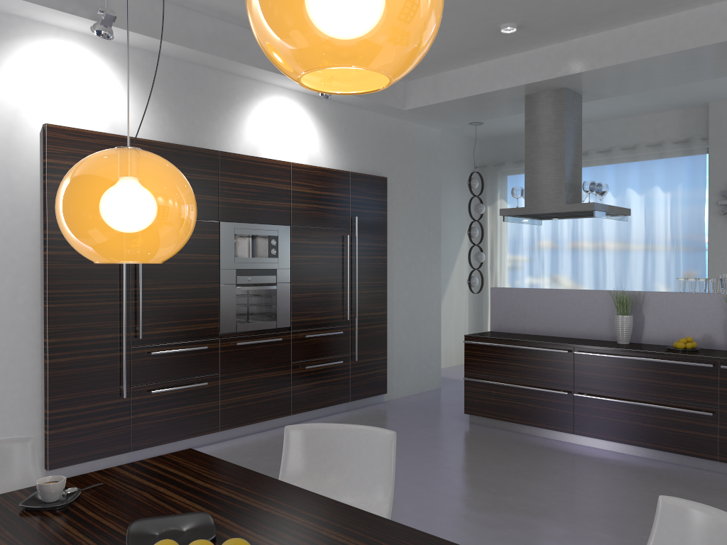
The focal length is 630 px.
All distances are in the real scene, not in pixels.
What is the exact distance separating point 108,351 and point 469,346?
3.21m

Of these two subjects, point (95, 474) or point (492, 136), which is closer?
point (95, 474)

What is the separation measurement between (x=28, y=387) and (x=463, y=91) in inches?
182

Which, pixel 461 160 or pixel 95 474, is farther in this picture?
pixel 461 160

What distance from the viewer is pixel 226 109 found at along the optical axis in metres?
5.47

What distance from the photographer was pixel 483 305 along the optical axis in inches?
389

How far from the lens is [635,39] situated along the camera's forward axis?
16.9 ft

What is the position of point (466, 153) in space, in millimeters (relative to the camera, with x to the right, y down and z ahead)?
(1590, -1843, 9756)

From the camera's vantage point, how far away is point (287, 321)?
5.92 metres

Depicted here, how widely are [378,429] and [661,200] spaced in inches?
264

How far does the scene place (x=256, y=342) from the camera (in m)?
5.60

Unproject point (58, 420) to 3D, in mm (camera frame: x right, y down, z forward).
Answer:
(-2129, 1033, 4395)

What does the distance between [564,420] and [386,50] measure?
493 cm

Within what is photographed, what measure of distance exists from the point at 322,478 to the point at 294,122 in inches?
160

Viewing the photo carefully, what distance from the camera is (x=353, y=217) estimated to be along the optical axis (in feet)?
21.6

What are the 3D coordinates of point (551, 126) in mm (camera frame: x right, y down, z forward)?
(1800, -1393, 6013)

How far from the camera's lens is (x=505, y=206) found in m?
9.61

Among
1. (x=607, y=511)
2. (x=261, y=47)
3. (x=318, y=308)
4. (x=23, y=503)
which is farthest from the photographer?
(x=318, y=308)

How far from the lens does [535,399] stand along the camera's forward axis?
557 cm

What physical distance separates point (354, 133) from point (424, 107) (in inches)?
31.3

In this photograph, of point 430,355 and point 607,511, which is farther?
point 430,355

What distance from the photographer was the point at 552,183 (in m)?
6.01

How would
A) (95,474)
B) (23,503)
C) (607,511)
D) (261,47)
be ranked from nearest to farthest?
(261,47), (23,503), (95,474), (607,511)
